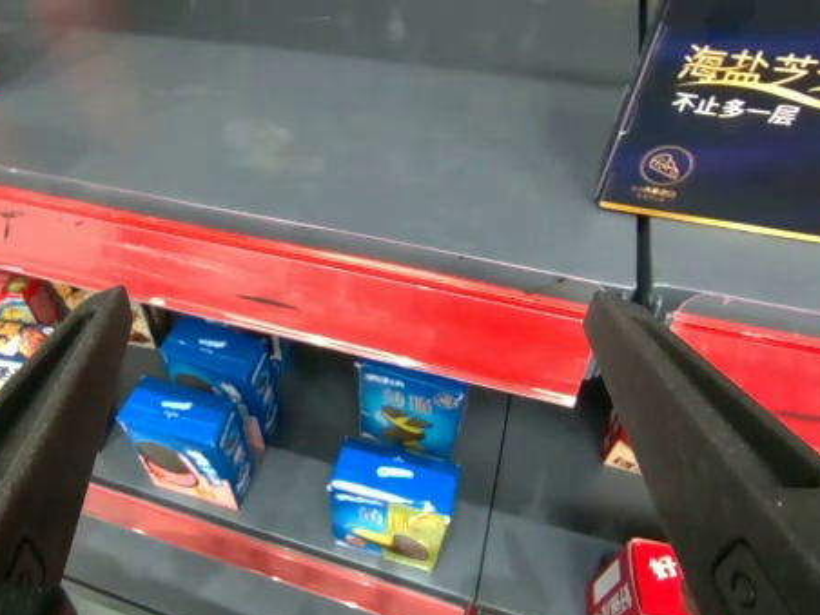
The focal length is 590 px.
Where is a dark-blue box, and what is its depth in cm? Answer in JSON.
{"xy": [392, 487], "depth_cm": 49.4}
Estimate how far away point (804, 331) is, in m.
0.220
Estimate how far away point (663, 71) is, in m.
0.221
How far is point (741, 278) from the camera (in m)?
0.230
